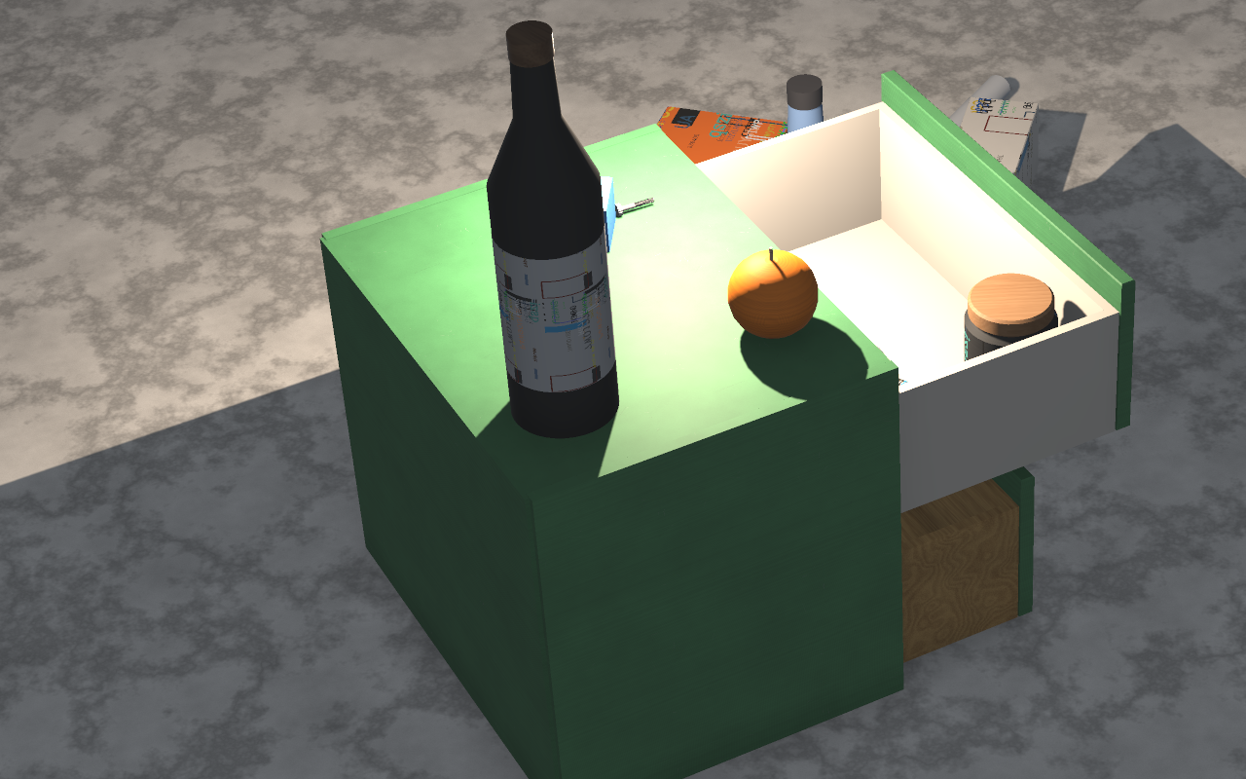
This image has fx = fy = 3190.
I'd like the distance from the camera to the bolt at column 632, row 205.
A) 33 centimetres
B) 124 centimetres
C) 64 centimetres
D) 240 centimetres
D) 240 centimetres
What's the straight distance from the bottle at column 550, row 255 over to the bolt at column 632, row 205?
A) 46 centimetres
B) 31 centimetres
B) 31 centimetres
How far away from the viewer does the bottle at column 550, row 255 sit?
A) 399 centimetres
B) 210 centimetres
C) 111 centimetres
B) 210 centimetres
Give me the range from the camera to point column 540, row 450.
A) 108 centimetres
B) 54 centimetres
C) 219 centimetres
C) 219 centimetres
